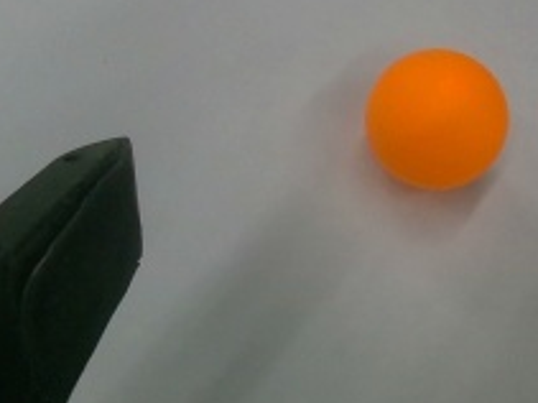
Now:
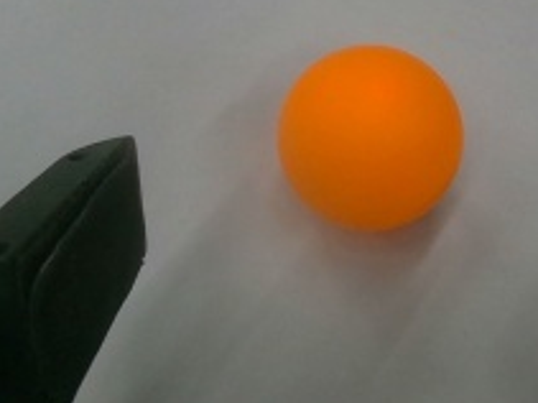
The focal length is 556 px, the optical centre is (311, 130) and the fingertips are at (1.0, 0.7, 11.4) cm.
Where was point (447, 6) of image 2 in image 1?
[492, 23]
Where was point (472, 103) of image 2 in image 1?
[511, 105]
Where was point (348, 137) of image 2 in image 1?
[424, 120]
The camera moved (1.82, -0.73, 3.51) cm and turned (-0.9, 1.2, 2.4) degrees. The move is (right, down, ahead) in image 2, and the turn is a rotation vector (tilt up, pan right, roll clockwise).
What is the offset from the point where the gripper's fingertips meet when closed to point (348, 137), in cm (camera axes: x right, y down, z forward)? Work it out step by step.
Match in image 1: (424, 120)
Lens distortion: small
With the camera's turn undone = (424, 120) rotated by (0.9, -1.2, -2.4) degrees = (411, 107)
Disparity in x = 411 − 348 = 63 px
Pixels from centre = 411 − 311 = 100 px
Depth = (focal length × move right − pixels from centre × move ahead) / disparity = (556 × 1.82 − 100 × 3.51) / 63 = (1011.92 − 351) / 63 = 660.92 / 63 = 10.5 cm
Right of the camera = (x − centre x) × depth / focal length = (348 − 311) × 10.5 / 556 = 0.7 cm
Down from the camera = (y − centre y) × depth / focal length = (137 − 130) × 10.5 / 556 = 0.1 cm
From the fingertips = (right, down, depth) − fingertips = (0.7, 0.1, 10.5) − (1.0, 0.7, 11.4) = (-0.3, -0.6, -0.9) cm
Between the fingers? yes
